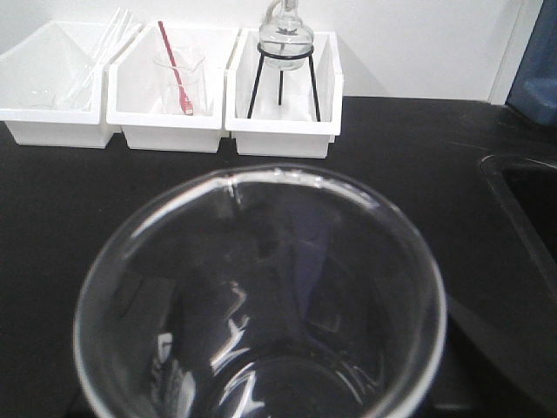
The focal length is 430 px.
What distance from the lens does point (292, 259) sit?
0.122 meters

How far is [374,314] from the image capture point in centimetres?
11.1

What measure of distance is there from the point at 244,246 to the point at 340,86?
18.91 inches

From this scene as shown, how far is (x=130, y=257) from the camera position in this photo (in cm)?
10.1

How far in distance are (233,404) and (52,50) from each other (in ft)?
2.367

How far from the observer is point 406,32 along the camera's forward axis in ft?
2.323

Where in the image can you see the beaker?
(262, 288)

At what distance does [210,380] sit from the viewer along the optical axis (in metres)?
0.117

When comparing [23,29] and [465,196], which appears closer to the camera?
[465,196]

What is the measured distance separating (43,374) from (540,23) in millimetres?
799

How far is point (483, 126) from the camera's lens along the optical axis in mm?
700

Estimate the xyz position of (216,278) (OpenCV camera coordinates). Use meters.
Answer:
(-0.017, 0.023, 0.119)

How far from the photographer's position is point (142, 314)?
0.099 metres

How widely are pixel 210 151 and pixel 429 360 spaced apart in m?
0.555

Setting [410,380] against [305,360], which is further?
[305,360]

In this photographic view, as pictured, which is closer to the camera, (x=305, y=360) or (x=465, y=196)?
(x=305, y=360)

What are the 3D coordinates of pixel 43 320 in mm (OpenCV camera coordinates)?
(-211, 115, 393)

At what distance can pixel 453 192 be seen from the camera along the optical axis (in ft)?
1.842
